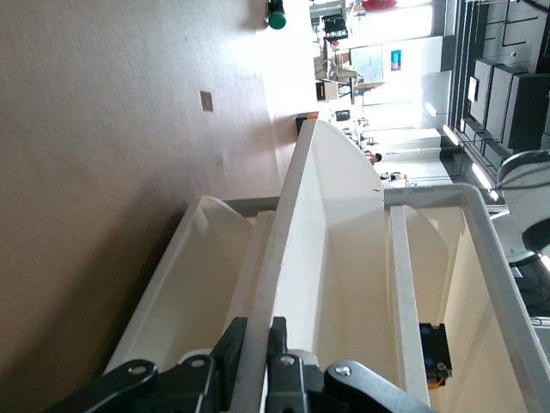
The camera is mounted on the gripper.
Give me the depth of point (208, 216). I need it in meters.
about 0.349 meters

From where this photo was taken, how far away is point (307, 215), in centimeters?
about 27.3 centimeters

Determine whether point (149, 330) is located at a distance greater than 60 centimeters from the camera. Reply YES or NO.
NO

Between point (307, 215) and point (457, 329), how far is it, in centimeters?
about 21.8 centimeters

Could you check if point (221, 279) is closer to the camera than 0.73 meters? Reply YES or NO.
YES

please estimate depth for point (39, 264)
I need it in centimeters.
about 19.6 centimeters

